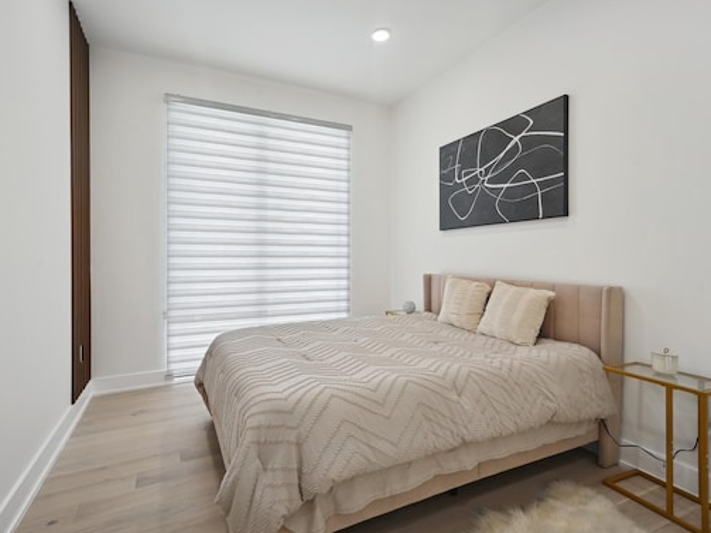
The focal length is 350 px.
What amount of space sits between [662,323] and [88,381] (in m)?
3.86

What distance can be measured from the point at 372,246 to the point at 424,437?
9.16 feet

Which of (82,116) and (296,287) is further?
(296,287)

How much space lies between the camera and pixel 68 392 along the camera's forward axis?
219 cm

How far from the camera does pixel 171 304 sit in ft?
10.0

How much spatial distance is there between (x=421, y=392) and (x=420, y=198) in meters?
2.55

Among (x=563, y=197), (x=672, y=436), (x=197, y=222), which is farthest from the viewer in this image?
(x=197, y=222)

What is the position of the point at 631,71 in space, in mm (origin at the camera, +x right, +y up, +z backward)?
(1506, 1079, -2044)

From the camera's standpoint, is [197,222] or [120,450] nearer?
[120,450]

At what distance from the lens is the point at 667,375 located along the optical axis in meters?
1.76

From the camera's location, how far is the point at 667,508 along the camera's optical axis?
1.64 m

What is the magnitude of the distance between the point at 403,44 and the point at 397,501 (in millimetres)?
3109

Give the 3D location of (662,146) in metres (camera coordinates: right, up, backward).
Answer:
(1.56, 0.62, -1.92)

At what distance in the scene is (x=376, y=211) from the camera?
406 cm

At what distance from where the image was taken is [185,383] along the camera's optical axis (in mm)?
3063

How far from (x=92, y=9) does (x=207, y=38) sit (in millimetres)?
766

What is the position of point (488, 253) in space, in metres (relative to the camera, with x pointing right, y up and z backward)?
(1.05, 0.11, -2.91)

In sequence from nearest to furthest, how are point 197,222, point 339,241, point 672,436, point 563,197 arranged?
point 672,436, point 563,197, point 197,222, point 339,241

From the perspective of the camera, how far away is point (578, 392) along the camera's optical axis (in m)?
1.85

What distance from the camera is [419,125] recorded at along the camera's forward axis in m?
3.65

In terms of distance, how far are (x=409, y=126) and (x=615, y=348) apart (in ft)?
9.07

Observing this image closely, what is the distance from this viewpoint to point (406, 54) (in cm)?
302

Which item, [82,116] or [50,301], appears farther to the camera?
[82,116]
